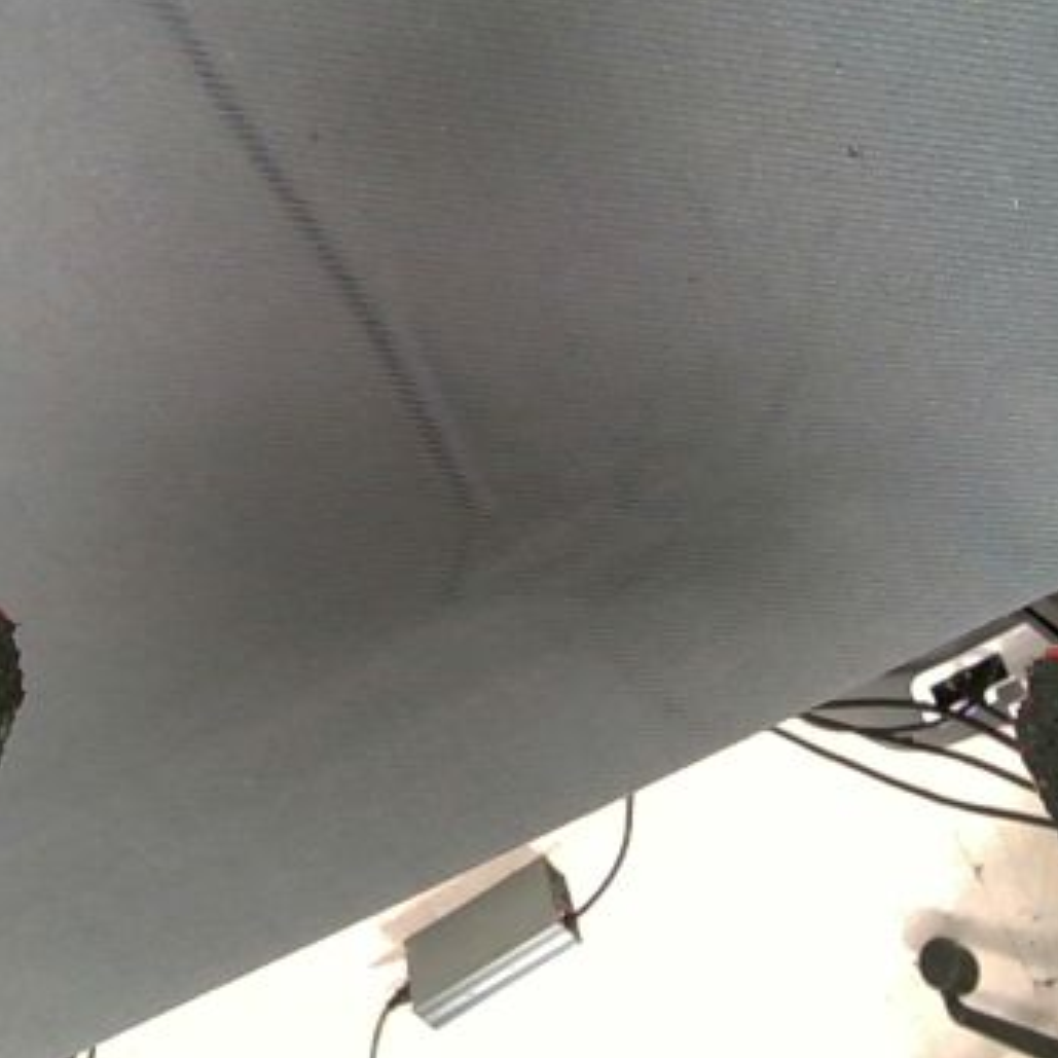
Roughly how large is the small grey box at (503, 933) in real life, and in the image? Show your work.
Actual size ≈ 21.4 cm
Opposite edges: (410, 991), (565, 895)
Size in pixels = √((565 − 410)² + (991 − 895)²) = 182 px
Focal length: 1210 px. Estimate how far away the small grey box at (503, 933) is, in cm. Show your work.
Distance = focal length × actual size / size in pixels = 1210 × 21.4 / 182 = 142.3 cm
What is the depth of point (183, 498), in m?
0.18
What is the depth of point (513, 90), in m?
0.16
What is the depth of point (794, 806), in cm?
135.9
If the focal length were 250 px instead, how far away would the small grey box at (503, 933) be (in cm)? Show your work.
Distance = focal length × actual size / size in pixels = 250 × 21.4 / 182 = 29.4 cm
